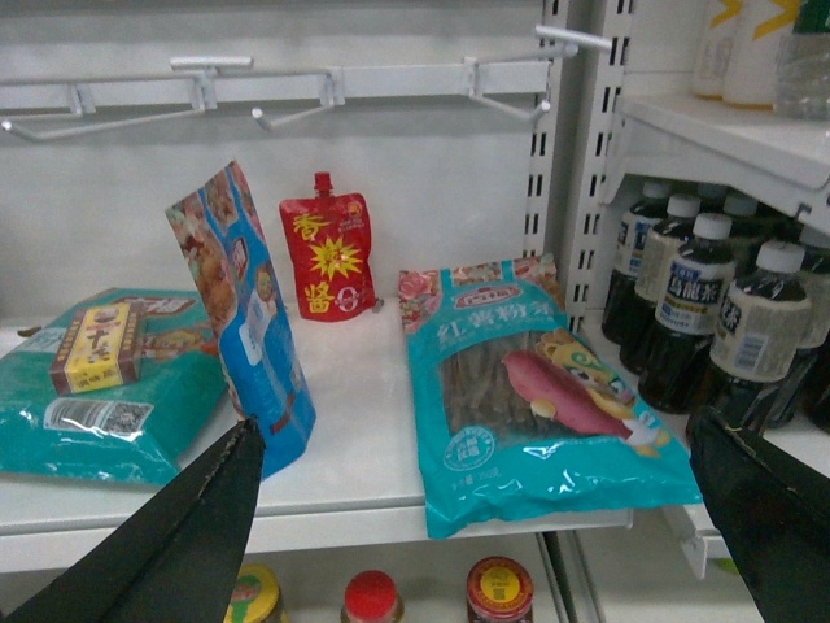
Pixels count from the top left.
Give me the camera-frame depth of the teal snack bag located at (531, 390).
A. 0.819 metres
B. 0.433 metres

B

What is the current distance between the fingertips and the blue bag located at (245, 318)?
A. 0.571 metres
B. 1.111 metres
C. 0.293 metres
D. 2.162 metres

C

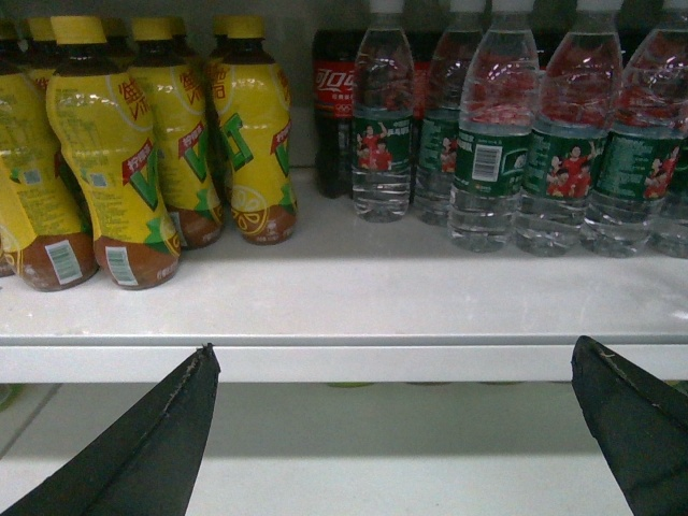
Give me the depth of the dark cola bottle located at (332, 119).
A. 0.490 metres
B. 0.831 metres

A

